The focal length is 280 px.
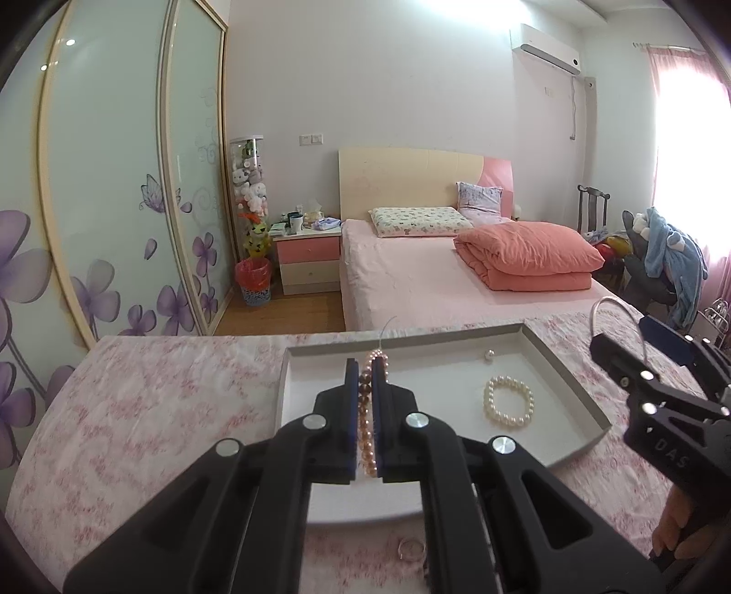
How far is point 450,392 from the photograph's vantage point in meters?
0.296

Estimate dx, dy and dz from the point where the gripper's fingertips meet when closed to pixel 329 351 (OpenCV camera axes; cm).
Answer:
(-4.1, 2.9, 19.9)

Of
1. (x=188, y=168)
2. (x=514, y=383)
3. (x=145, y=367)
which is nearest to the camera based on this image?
(x=514, y=383)

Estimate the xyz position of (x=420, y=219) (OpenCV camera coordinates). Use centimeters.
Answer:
(37.2, -52.2, 179.8)

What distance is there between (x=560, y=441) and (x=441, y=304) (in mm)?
868

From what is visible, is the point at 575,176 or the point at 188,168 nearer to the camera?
the point at 188,168

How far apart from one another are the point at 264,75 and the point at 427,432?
2.382 meters

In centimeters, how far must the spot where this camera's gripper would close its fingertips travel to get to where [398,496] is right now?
14.8

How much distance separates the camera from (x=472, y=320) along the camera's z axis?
3.198ft

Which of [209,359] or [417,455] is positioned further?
[209,359]

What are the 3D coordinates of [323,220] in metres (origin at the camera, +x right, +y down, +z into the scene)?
(-0.302, -0.574, 2.001)

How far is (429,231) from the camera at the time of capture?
1747 millimetres

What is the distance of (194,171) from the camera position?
1356 millimetres

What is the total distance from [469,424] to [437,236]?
1.661m

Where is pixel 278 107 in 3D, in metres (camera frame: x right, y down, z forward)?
(-0.646, -1.424, 1.678)

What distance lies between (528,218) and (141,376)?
9.617ft

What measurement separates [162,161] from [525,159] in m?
2.757

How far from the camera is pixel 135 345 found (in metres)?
0.355

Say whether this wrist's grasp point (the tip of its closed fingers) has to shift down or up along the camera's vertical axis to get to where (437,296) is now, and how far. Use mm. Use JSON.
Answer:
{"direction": "up", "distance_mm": 41}

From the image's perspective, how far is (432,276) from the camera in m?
1.277

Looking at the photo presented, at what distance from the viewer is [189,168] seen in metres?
1.282

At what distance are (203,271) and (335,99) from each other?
1543 mm

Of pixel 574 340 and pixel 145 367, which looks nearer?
pixel 145 367

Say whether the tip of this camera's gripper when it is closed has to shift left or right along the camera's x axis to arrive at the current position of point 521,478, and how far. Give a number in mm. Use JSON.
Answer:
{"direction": "right", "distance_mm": 39}

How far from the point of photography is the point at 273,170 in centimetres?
191.0

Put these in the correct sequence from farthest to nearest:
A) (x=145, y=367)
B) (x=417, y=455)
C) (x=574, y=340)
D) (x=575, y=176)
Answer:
1. (x=575, y=176)
2. (x=574, y=340)
3. (x=145, y=367)
4. (x=417, y=455)

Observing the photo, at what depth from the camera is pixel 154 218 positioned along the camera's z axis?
3.317ft
